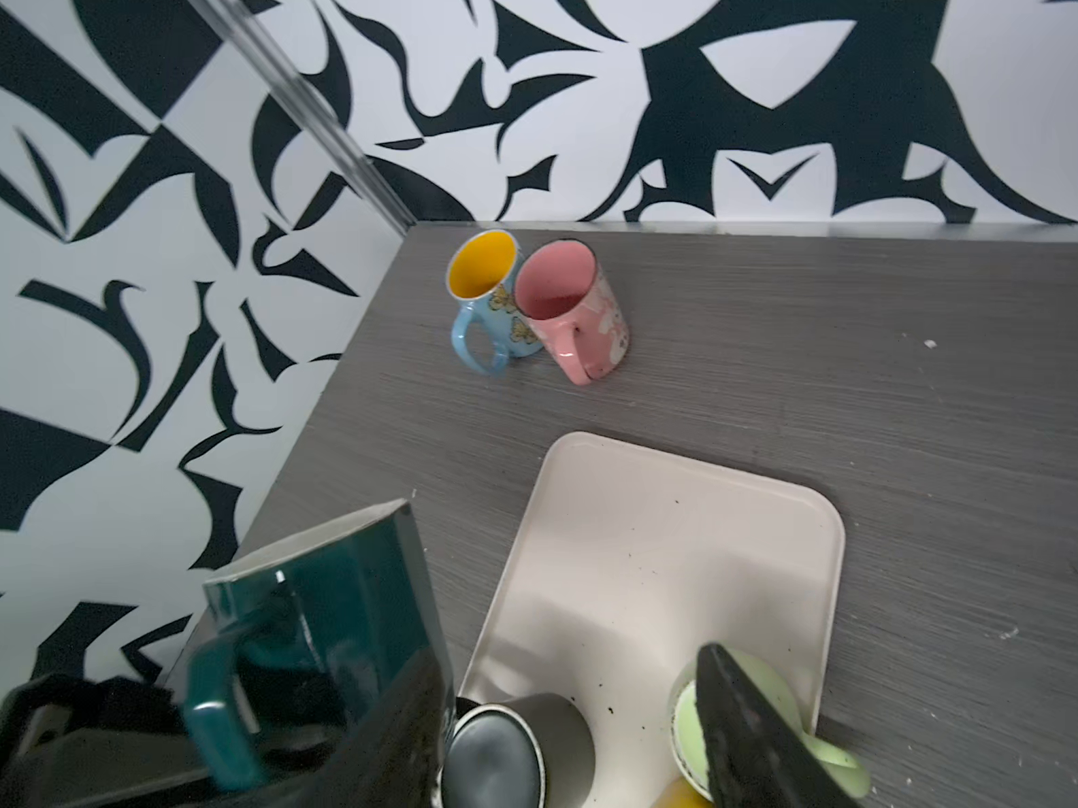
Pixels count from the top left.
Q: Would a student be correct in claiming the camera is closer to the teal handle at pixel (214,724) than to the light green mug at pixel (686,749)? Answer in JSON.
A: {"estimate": "yes"}
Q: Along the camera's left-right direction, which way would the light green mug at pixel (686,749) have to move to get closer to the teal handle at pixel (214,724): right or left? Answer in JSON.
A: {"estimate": "left"}
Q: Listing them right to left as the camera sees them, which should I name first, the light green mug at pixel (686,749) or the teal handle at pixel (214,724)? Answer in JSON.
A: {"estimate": "the light green mug"}
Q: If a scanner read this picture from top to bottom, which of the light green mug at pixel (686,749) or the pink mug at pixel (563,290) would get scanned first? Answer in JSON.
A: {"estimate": "the pink mug"}
